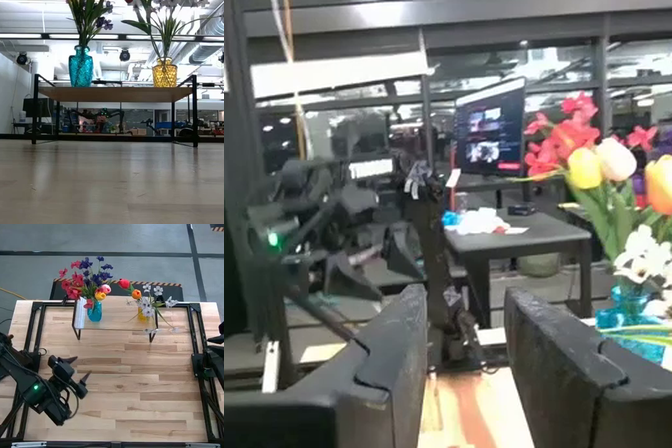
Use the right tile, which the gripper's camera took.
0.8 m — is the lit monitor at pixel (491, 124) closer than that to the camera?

Nope.

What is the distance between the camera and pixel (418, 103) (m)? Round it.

3.52 m.

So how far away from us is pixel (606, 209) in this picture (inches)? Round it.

18 in.

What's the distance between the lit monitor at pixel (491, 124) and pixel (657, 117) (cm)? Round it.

282 cm.

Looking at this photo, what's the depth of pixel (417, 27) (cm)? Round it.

332 cm.

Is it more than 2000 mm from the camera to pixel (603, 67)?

Yep.

